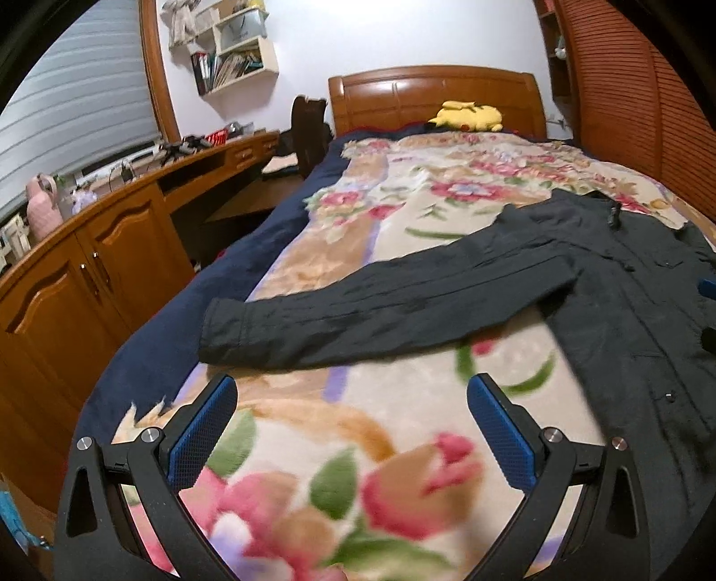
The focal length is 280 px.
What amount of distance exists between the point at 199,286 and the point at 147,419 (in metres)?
0.228

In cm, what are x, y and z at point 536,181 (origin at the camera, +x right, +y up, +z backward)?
(50.7, 32.6, -57.5)

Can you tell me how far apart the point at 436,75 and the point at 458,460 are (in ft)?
6.168

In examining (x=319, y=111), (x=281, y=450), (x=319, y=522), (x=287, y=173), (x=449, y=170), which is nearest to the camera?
(x=319, y=522)

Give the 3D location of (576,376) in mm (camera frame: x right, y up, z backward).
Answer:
(189, -64, -167)

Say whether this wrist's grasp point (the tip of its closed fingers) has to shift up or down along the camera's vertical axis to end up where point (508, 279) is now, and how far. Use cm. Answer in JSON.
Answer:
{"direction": "up", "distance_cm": 5.7}

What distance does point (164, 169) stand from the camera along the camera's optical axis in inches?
29.21

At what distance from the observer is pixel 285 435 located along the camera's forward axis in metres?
0.183

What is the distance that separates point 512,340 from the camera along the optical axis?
0.217 m

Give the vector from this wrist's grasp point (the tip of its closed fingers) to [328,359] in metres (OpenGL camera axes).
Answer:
(-0.019, -0.016, -0.104)

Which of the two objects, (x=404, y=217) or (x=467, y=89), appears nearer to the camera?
(x=404, y=217)

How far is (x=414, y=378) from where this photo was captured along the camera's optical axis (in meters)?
0.209

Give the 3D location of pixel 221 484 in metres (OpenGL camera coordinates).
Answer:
(-0.093, -0.132, -0.150)

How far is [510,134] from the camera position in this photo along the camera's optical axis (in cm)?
108.7

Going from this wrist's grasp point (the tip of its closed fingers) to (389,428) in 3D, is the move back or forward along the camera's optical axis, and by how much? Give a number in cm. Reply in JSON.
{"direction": "forward", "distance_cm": 4.6}

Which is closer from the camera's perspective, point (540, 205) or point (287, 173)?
point (540, 205)

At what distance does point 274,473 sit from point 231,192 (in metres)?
1.381

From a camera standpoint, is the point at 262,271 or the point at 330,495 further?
the point at 262,271

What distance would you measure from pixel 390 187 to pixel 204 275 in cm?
47.8

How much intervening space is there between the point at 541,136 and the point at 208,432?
207.6 centimetres

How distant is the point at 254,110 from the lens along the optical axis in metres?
1.524

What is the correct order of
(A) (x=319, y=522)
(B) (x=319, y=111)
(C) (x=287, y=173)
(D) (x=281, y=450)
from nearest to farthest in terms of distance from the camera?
1. (A) (x=319, y=522)
2. (D) (x=281, y=450)
3. (B) (x=319, y=111)
4. (C) (x=287, y=173)

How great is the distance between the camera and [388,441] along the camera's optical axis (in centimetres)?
16.8

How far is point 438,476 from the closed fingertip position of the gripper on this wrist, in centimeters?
9.2

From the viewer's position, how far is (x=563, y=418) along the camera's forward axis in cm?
14.5

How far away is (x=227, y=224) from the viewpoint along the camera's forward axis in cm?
105.0

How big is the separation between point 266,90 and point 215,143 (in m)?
0.618
